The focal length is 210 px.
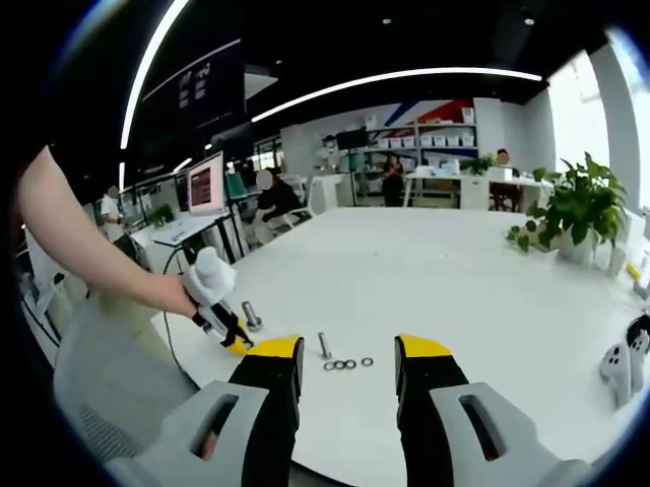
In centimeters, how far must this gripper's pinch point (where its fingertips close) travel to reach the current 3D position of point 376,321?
29.0

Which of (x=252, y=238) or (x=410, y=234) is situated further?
(x=252, y=238)

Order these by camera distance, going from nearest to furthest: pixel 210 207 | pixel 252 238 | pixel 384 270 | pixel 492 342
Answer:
pixel 492 342, pixel 384 270, pixel 210 207, pixel 252 238

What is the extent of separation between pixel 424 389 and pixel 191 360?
457 millimetres

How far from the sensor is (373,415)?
0.704 ft

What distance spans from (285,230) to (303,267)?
189.1 centimetres

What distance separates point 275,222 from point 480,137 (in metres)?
4.77

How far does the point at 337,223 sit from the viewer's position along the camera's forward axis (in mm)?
1037

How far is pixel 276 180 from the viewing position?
2382mm

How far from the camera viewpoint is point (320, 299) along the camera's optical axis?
48.6 cm

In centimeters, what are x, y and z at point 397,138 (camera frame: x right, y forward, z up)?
(141.6, 489.6, 266.3)

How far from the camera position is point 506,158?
2.50 m

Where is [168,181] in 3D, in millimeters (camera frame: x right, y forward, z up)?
(-4041, 3620, 1438)

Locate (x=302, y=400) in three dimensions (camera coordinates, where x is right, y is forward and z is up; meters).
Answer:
(-0.058, 0.247, -0.229)

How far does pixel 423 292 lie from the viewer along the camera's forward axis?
0.45 m

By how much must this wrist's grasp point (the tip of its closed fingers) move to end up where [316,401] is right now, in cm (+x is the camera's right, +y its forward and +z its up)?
(-4.8, 11.7, -17.2)

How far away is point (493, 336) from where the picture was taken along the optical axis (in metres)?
0.29

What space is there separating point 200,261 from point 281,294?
0.29 meters

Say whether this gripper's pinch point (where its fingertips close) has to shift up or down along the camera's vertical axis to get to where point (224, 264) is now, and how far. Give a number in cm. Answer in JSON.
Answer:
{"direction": "up", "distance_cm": 2.3}

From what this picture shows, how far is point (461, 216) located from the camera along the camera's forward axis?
91.7cm

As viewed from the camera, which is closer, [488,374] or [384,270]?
[488,374]

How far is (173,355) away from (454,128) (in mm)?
5704

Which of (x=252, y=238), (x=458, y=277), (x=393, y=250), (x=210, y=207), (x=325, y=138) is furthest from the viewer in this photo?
(x=325, y=138)

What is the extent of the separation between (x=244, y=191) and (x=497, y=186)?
11.390 ft

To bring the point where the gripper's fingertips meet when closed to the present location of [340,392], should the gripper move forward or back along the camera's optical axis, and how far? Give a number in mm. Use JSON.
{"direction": "forward", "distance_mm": 130}

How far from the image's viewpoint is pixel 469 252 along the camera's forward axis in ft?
1.93

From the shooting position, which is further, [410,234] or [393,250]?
[410,234]
